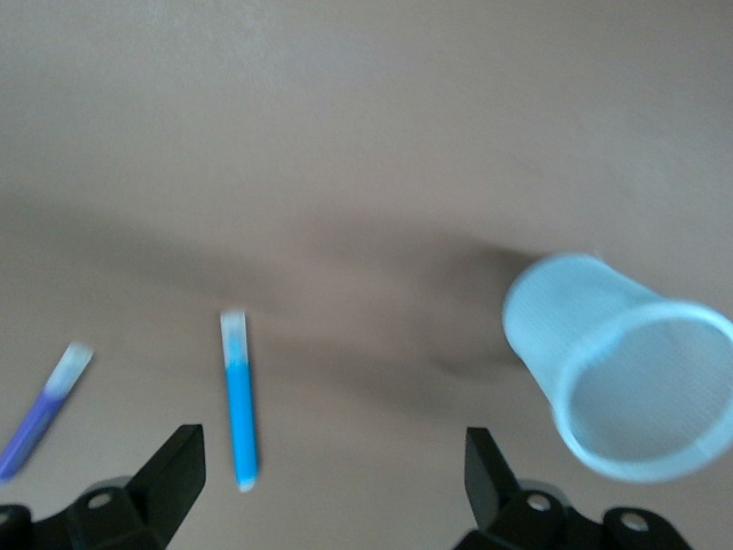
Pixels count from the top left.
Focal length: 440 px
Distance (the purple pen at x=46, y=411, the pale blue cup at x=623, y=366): 38.5 cm.
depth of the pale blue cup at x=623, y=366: 27.8 cm.
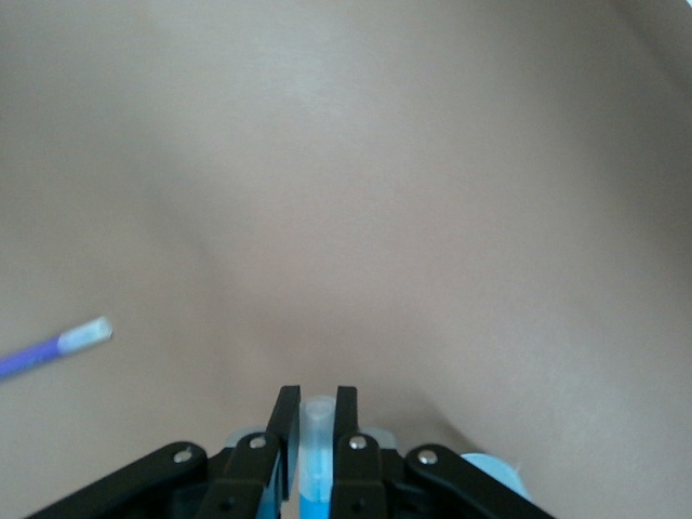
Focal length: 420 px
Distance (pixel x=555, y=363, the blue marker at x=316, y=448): 24.4 cm.
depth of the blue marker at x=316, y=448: 15.0 cm.
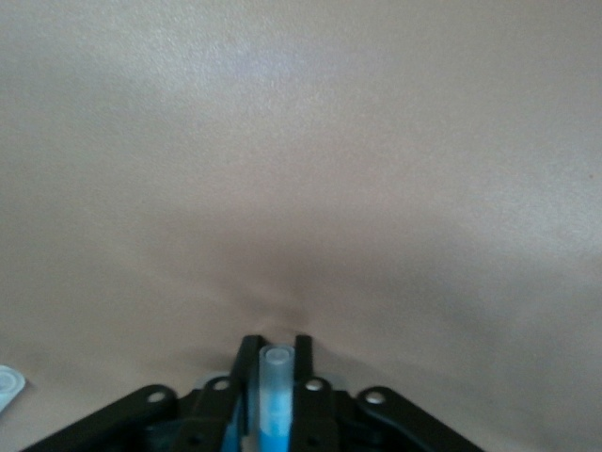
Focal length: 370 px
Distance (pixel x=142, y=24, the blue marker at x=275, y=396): 15.1 cm.
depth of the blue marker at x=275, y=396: 14.1 cm.
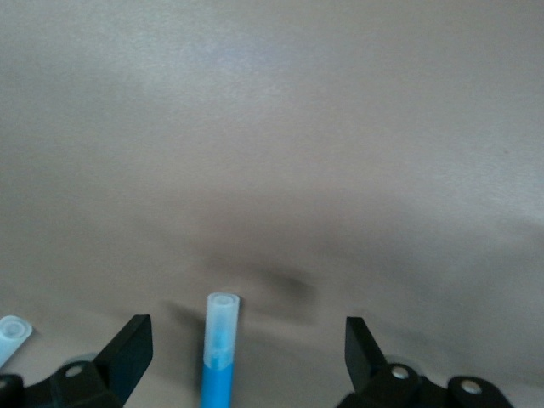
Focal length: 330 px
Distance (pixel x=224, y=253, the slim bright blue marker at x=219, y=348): 4.9 cm.
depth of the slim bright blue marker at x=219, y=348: 16.7 cm.
